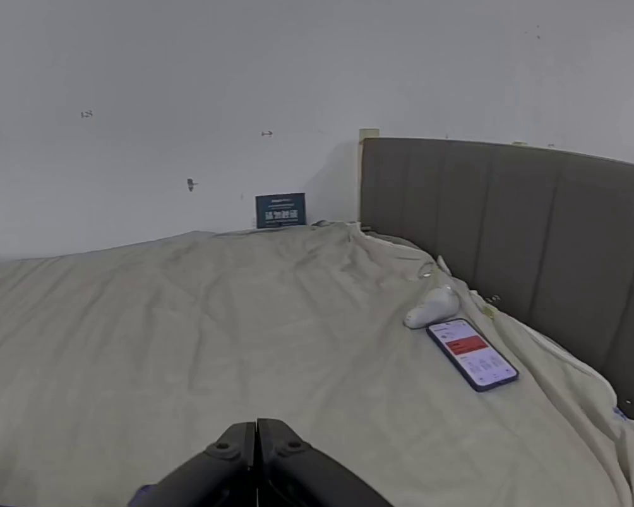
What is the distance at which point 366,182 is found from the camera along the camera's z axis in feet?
3.811

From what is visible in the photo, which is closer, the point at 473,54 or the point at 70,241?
the point at 70,241

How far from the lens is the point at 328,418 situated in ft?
1.303

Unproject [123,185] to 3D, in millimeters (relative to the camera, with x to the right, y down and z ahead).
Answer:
(-642, -235, 1073)

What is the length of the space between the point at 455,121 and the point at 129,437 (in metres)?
1.511

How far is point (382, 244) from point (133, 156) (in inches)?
32.97

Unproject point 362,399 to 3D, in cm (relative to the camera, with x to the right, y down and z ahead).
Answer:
(6.0, 18.2, 42.5)

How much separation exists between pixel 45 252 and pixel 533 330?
55.90 inches

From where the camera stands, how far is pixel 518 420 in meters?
0.372

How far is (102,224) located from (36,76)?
59.3 centimetres

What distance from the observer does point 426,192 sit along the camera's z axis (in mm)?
822

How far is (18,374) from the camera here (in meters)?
0.399

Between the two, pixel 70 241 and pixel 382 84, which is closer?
pixel 70 241

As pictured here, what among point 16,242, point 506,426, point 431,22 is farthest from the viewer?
point 431,22

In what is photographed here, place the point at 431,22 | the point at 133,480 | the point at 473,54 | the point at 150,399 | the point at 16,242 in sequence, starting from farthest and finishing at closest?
the point at 473,54 → the point at 431,22 → the point at 16,242 → the point at 150,399 → the point at 133,480

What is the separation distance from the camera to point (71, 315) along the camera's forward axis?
0.590 m

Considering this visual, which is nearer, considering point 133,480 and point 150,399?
point 133,480

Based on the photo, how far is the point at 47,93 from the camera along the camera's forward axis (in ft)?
2.934

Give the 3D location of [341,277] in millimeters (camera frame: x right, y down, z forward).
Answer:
(54, 51, 772)

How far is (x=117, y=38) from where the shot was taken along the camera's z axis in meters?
0.922

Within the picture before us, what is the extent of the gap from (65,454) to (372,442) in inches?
13.82

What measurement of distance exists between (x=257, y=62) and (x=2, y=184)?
1002 mm

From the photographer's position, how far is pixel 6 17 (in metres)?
0.744
